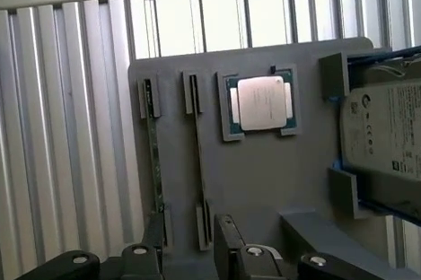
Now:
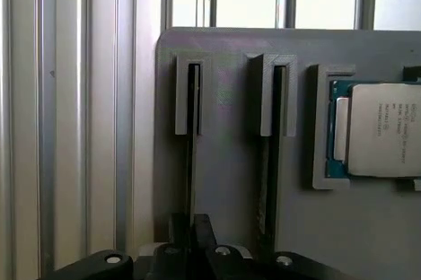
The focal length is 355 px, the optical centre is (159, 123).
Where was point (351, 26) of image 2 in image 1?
[239, 46]
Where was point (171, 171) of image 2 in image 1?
[145, 142]
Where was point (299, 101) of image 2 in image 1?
[212, 93]
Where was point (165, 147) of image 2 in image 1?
[140, 128]
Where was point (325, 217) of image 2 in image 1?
[237, 158]
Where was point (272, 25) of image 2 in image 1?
[192, 51]
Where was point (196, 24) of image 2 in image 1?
[149, 56]
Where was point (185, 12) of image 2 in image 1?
[142, 50]
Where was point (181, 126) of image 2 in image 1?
[143, 114]
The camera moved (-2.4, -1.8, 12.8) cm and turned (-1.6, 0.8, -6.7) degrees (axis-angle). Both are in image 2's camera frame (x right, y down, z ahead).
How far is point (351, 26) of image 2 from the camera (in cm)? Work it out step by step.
In image 1: (239, 46)
Lens distortion: small
Without the rotation = (239, 46) rotated by (1.6, -0.8, 6.7) degrees = (243, 45)
Shift in x = 243 - 351 = -108 px
Pixels from centre = 243 - 159 = 84 px
Depth = (focal length * move right - pixels from centre * move ahead) / shift = (355 * (-2.4) - 84 * 12.8) / (-108) = (-852 - 1075.2) / (-108) = -1927.2 / (-108) = 17.8 cm
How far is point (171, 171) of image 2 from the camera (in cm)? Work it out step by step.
In image 1: (145, 142)
Lens distortion: small
Without the rotation = (145, 142) rotated by (1.6, -0.8, 6.7) degrees = (139, 130)
Shift in y = 130 - 171 = -41 px
Pixels from centre = 130 - 123 = 7 px
Depth = (focal length * move down - pixels from centre * move ahead) / shift = (355 * (-1.8) - 7 * 12.8) / (-41) = (-639 - 89.6) / (-41) = -728.6 / (-41) = 17.8 cm
